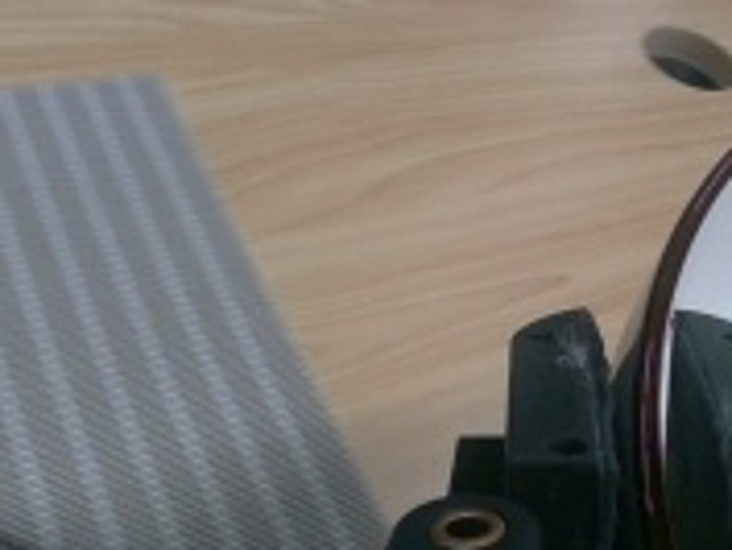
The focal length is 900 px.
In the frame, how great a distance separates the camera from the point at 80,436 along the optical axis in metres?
0.249

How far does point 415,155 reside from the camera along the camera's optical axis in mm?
343

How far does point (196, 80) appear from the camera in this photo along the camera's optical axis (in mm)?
354

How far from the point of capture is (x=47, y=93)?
0.338 m

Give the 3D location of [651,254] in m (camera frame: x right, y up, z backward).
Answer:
(0.106, 0.008, -0.325)

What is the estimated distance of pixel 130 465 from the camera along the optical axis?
0.245 m

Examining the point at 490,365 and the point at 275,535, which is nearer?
the point at 275,535

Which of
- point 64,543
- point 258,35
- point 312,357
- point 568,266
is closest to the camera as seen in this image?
point 64,543

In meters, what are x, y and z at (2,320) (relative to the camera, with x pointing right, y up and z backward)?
(-0.098, -0.014, -0.272)

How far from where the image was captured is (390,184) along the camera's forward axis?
1.085 feet

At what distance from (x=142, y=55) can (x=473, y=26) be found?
139 millimetres

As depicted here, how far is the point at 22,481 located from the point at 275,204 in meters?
0.121

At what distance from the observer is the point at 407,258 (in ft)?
1.007

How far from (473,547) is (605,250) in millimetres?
268

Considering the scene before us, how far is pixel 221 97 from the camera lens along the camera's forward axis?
0.350 meters

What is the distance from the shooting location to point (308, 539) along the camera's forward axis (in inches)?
9.23

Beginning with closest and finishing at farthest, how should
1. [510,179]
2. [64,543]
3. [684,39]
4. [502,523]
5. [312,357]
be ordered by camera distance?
[502,523]
[64,543]
[312,357]
[510,179]
[684,39]

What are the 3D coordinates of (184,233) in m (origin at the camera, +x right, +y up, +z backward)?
(-0.055, 0.012, -0.301)

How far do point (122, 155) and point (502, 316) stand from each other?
0.136 metres

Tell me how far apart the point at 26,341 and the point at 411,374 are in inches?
4.17

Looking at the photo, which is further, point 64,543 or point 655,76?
point 655,76

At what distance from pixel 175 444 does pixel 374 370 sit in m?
0.060

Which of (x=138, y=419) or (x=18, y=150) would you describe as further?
(x=18, y=150)
